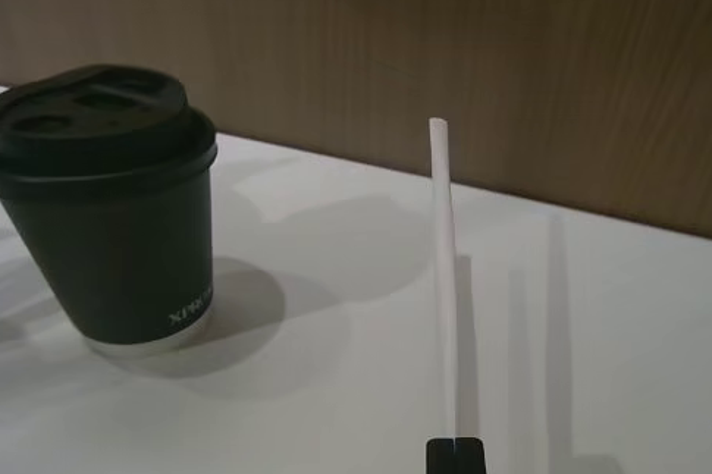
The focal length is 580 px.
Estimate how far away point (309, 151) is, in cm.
45.5
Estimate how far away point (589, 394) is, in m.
0.28
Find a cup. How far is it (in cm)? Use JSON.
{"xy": [122, 213], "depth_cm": 20.8}
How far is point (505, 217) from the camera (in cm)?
39.7
